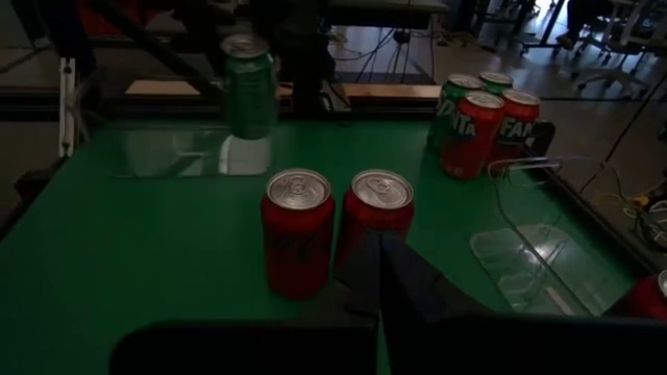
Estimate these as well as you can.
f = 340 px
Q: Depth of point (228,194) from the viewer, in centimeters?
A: About 46.1 centimeters
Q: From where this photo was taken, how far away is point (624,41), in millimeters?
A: About 3104 millimeters
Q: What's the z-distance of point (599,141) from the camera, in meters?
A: About 2.534 meters
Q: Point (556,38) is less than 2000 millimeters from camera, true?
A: No
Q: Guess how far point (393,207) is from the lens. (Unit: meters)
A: About 0.280 meters
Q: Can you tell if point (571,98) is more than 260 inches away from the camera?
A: No
